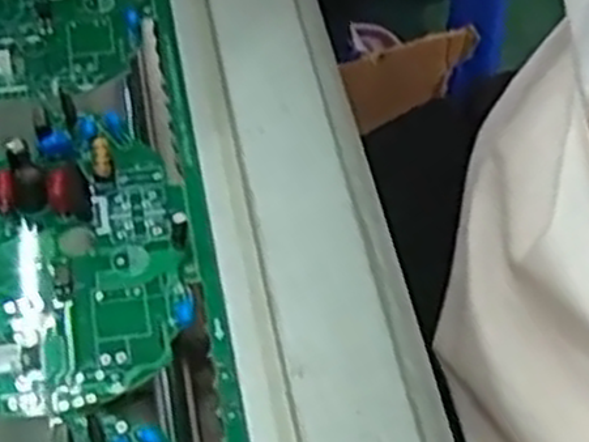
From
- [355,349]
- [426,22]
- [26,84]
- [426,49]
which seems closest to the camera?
[355,349]

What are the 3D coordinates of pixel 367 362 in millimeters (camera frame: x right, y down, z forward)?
(18, 35, 244)

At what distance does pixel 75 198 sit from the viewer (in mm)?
272

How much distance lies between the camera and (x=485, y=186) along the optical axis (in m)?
0.36

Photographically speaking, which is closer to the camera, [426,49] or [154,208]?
[154,208]

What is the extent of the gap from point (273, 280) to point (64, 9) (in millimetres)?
129

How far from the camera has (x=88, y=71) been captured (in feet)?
1.01

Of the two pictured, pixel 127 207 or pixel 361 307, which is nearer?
pixel 361 307

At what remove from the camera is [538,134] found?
33.5cm

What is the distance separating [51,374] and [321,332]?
0.07 metres

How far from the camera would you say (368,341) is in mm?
247

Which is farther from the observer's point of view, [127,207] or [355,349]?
[127,207]

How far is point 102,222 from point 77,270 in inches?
0.68

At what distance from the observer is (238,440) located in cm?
24.0

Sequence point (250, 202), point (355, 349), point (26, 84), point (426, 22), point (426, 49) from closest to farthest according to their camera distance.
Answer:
point (355, 349), point (250, 202), point (26, 84), point (426, 49), point (426, 22)

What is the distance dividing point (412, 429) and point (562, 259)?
0.288 feet

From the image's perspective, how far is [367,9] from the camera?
145.0 cm

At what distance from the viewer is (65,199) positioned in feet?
0.89

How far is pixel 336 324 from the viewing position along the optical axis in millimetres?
248

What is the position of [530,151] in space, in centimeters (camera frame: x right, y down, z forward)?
(8.0, -2.4, 33.7)

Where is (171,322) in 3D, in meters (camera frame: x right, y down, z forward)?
(-0.033, 0.027, 0.259)

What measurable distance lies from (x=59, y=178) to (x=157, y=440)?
8.0cm
